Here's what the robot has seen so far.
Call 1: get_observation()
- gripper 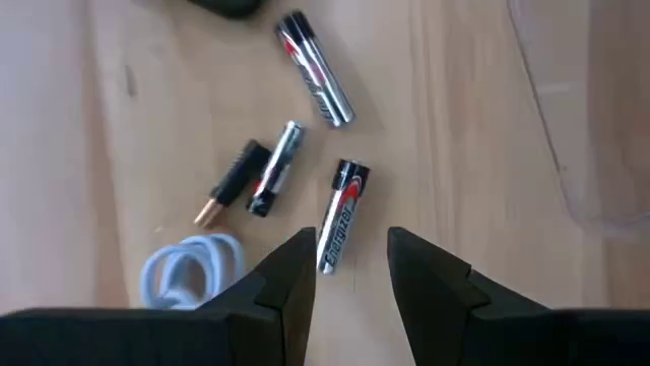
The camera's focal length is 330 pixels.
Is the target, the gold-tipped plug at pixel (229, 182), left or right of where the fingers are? left
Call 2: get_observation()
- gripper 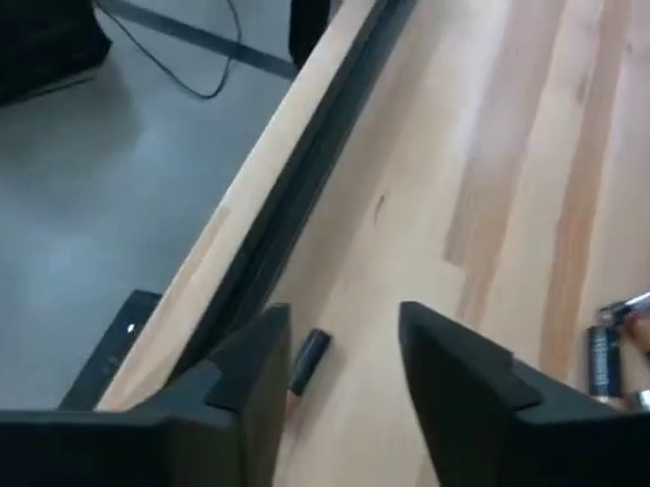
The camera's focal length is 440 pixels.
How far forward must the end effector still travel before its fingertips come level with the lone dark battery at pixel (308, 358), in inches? about 2.5 in
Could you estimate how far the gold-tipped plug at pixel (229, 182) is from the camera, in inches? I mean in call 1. about 5.5 in
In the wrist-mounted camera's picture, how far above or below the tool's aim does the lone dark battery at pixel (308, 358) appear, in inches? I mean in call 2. down 2.1 in
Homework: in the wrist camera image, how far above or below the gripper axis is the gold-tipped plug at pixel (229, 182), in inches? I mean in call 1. up 0.3 in
